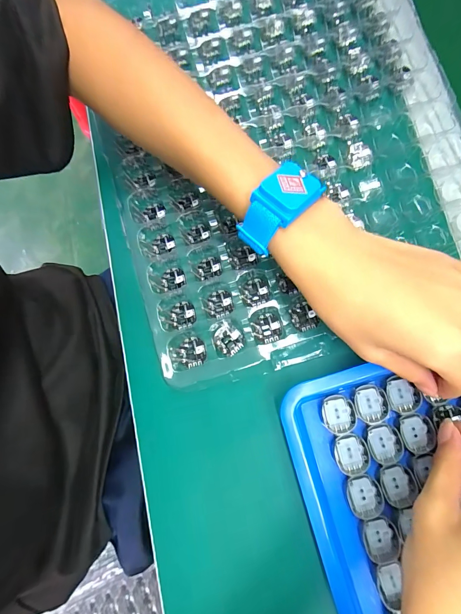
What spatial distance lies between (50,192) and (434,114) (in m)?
1.179

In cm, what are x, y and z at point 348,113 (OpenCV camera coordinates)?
(11.1, -18.0, 28.6)

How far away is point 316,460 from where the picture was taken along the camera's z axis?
0.241 metres

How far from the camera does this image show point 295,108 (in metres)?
0.275

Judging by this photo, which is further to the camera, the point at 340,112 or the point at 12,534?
the point at 340,112

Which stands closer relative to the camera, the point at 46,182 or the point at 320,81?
the point at 320,81

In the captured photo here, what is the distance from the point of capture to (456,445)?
197mm

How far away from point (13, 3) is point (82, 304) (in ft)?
0.856

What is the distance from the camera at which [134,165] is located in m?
0.292

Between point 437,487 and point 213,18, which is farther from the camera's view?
point 213,18

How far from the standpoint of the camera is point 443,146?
0.268 meters

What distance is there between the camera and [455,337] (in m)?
0.154

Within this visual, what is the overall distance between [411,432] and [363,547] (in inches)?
3.44

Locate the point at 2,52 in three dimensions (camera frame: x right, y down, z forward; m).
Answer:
(-0.122, -0.138, 0.183)

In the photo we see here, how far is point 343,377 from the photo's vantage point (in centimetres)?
23.0

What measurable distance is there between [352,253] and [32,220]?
1.254 m

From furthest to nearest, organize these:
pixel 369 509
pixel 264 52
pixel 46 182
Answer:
pixel 46 182 > pixel 264 52 > pixel 369 509

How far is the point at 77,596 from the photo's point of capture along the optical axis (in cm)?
61.5

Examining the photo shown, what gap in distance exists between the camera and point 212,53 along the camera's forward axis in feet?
1.017

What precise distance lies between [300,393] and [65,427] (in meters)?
0.235

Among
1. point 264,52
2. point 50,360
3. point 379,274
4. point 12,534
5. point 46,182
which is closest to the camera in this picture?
point 379,274

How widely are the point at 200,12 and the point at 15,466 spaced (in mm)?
426

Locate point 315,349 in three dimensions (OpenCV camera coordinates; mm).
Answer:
(69, 34, 251)
